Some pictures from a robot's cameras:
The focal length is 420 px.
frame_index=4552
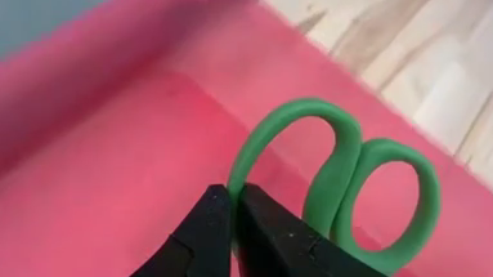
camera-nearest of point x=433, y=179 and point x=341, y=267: point x=341, y=267
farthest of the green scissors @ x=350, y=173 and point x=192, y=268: green scissors @ x=350, y=173
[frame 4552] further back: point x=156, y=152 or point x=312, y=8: point x=312, y=8
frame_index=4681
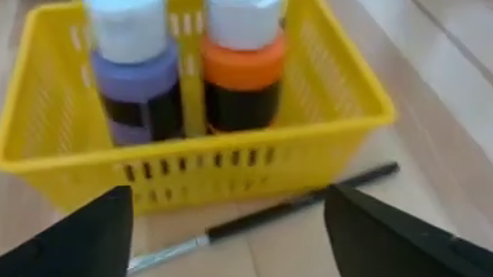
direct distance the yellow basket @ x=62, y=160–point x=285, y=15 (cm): 15
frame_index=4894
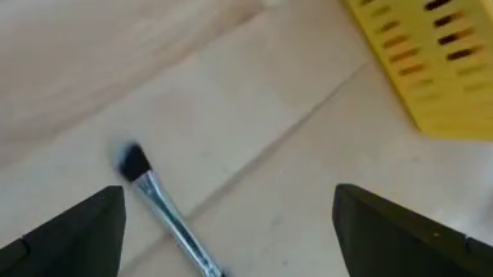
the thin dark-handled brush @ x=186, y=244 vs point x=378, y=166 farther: point x=378, y=166
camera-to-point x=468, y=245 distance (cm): 8
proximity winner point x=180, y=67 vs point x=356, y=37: point x=180, y=67
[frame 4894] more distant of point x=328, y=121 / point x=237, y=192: point x=328, y=121
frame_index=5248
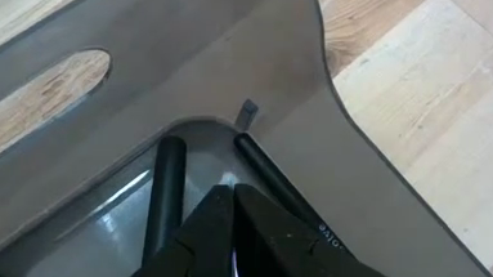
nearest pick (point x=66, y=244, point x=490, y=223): point x=66, y=244
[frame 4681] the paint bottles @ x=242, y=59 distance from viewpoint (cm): 15
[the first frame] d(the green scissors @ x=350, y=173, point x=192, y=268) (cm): 6
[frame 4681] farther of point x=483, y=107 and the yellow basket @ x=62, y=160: point x=483, y=107
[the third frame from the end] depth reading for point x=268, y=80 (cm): 16
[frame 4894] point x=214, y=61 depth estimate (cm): 16
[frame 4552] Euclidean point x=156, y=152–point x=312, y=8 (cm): 17
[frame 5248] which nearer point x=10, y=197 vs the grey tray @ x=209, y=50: point x=10, y=197
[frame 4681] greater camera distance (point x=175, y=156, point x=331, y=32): point x=331, y=32
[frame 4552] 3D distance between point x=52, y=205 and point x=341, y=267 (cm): 16
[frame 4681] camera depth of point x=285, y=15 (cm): 24
